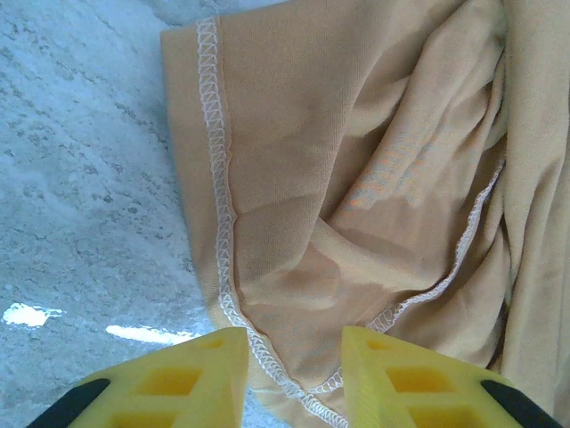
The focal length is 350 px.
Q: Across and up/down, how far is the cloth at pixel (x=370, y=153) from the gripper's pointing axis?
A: 31 millimetres right, then 33 millimetres up
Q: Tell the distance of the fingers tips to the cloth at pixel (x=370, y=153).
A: 83 millimetres
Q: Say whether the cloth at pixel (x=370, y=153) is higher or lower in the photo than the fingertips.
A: higher
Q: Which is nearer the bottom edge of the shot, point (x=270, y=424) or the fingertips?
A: point (x=270, y=424)
